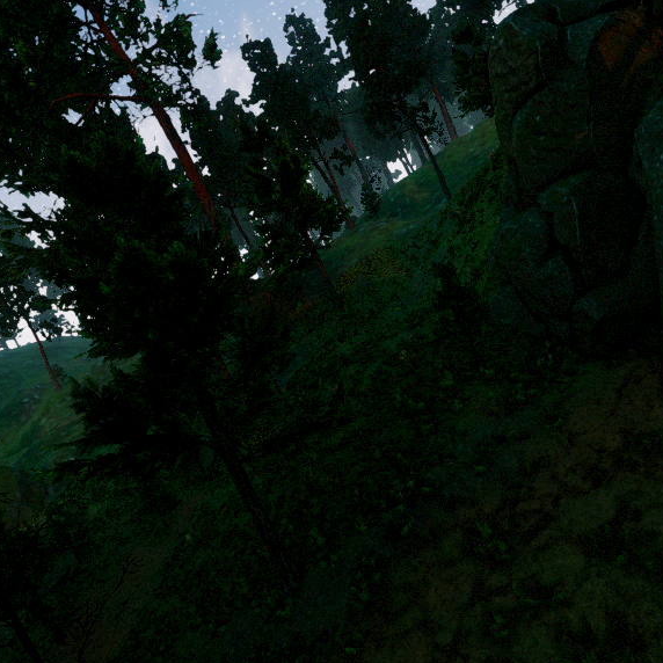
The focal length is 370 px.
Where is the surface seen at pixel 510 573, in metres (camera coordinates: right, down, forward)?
(3.24, 4.37, 6.73)

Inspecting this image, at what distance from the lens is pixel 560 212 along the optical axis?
11738 mm

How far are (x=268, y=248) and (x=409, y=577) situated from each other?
79.7ft

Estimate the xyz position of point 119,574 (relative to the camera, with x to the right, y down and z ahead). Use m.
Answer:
(-10.23, 11.75, 17.80)

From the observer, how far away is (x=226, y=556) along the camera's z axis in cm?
1243

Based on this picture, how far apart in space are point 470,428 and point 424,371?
380 centimetres

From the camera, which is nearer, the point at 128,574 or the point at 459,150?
the point at 128,574

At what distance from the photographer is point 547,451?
9.03 meters

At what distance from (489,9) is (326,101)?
104 ft

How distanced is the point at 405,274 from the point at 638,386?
2186 centimetres

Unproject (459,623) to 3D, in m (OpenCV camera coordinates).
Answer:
(2.24, 5.10, 6.50)

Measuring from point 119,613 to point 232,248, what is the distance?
1622 centimetres

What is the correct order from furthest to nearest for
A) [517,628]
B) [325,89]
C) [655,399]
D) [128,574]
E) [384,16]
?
[325,89]
[384,16]
[128,574]
[655,399]
[517,628]

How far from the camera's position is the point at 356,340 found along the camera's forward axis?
74.6 ft

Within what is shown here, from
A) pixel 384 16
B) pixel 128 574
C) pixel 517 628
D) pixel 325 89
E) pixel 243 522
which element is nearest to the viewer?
pixel 517 628

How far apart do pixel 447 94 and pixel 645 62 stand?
74.0 meters

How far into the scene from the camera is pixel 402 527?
8631 millimetres

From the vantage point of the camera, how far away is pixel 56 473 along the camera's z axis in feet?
19.1

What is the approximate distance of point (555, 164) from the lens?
13.0 metres

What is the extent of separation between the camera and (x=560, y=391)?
10391 millimetres

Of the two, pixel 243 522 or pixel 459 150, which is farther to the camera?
pixel 459 150

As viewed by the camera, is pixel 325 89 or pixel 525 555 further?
pixel 325 89

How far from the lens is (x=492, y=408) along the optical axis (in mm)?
10752
